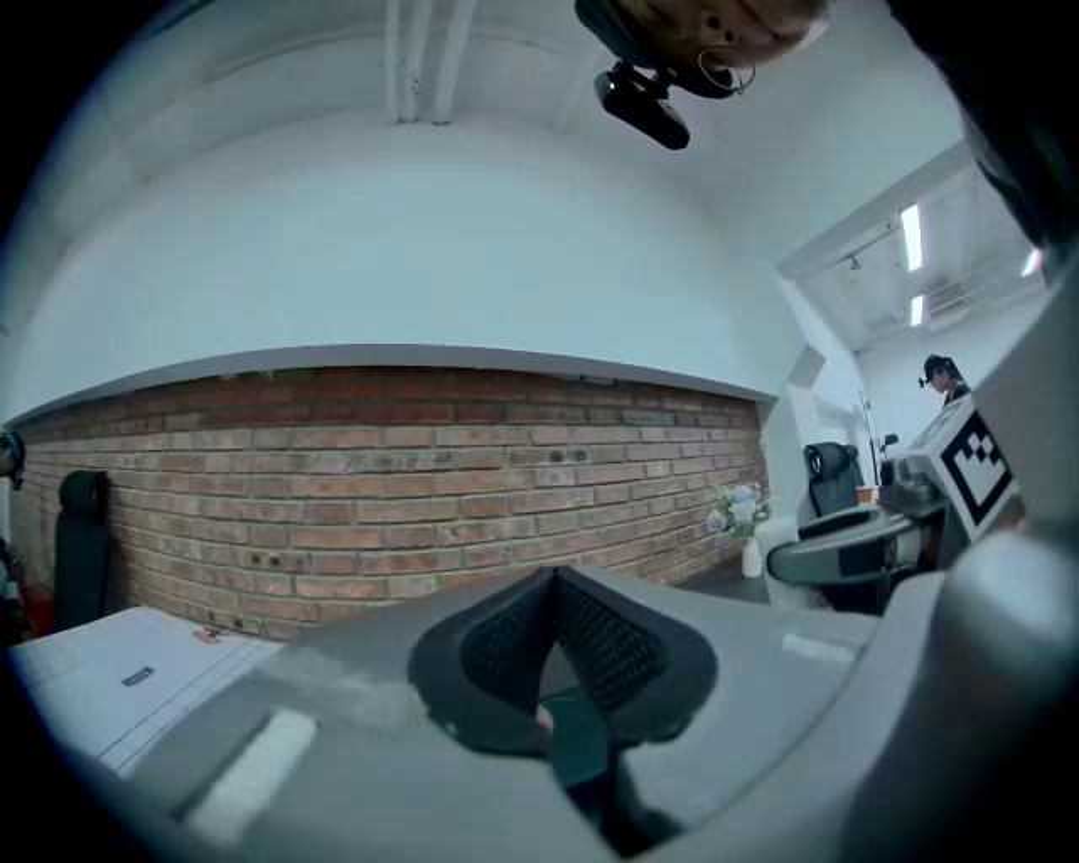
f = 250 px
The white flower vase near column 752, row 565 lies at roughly 0.595 metres from the camera.
